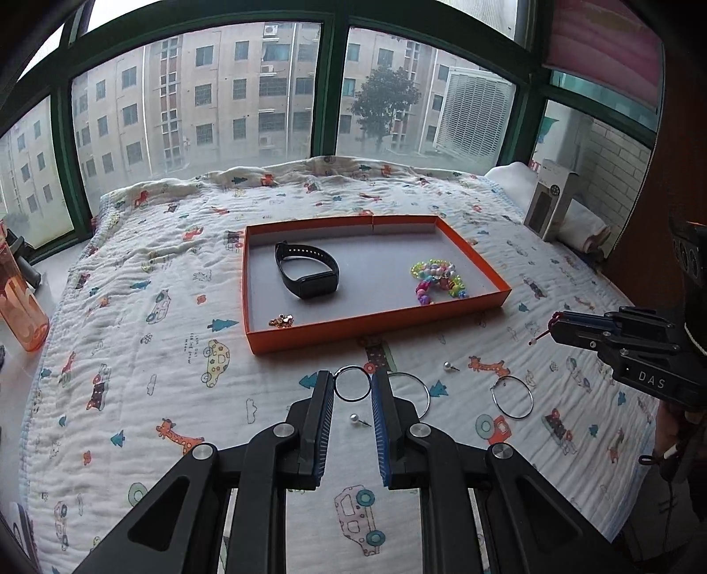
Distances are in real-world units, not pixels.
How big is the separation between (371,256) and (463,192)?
410 mm

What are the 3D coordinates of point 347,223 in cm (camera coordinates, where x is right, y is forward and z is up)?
(-1.0, 38.2, 12.2)

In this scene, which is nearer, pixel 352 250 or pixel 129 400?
pixel 129 400

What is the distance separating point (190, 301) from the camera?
270 mm

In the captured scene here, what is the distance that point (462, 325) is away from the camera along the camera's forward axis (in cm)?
28.6

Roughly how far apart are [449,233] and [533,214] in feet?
0.975

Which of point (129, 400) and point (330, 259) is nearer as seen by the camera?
point (129, 400)

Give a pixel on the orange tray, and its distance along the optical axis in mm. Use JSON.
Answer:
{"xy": [375, 321], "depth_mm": 249}

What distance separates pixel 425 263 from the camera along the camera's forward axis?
0.346m

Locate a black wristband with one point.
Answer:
(307, 275)

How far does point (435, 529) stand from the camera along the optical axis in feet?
0.131

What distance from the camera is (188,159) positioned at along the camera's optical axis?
438mm

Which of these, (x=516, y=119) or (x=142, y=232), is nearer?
(x=142, y=232)

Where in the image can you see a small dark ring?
(352, 384)

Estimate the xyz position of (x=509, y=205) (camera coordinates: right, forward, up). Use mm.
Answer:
(410, 597, 267)

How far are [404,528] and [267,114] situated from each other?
670 mm

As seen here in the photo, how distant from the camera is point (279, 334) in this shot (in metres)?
0.221

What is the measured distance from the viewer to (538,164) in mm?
811

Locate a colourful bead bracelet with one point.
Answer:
[438, 279]

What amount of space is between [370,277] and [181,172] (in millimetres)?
488

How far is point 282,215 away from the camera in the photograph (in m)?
0.418
